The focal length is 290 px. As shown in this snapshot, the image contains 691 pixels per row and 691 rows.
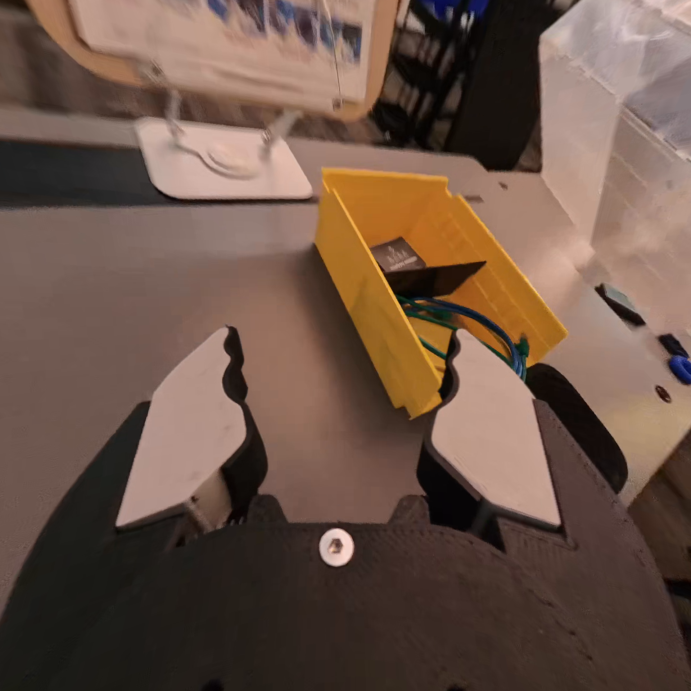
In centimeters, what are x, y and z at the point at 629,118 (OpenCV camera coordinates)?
(22.1, -17.6, 22.5)

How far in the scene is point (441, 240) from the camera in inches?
17.76

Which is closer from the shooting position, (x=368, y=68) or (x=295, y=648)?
(x=295, y=648)

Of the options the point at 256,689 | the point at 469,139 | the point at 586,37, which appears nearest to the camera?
the point at 256,689

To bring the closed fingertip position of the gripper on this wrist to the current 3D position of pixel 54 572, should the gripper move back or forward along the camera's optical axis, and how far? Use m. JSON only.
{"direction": "back", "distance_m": 0.094}

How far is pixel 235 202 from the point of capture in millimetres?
414

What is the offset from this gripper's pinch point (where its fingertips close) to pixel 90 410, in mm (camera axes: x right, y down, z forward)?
(-211, 63, 97)

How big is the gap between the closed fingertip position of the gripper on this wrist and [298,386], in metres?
0.182

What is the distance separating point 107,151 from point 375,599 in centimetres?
54.7

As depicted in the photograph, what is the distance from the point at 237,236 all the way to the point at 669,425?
0.754 m

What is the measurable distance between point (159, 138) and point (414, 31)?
5.587m

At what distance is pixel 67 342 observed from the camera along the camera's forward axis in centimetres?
25.9

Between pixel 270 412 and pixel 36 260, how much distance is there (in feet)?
0.897

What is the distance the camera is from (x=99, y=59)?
0.819 ft

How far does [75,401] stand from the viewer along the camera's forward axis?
0.786ft

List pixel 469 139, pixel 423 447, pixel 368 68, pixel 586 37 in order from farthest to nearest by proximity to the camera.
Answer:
pixel 469 139, pixel 368 68, pixel 586 37, pixel 423 447

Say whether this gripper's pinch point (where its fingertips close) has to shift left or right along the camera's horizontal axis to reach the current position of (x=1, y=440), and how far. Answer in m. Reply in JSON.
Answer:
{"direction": "left", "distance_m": 0.253}

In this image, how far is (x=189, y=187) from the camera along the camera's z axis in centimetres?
39.2

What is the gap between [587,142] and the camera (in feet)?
0.917

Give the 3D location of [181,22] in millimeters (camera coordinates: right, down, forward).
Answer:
(-146, -287, 258)

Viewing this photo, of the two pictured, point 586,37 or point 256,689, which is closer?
point 256,689

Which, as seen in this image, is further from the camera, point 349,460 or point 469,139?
point 469,139

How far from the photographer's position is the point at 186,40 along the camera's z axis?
26.5 cm

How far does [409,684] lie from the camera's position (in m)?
0.037

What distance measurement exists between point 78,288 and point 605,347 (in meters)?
0.798

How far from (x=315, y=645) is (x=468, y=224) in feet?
1.530

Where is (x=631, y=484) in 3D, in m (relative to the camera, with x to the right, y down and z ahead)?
(0.393, 0.191, 0.398)
